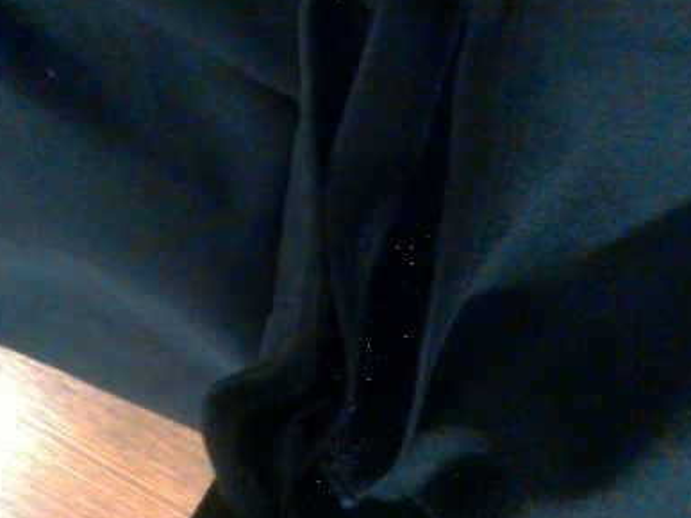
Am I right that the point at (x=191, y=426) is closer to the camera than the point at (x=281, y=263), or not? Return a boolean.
False

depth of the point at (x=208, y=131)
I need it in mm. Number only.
115

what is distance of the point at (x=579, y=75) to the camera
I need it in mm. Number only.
105

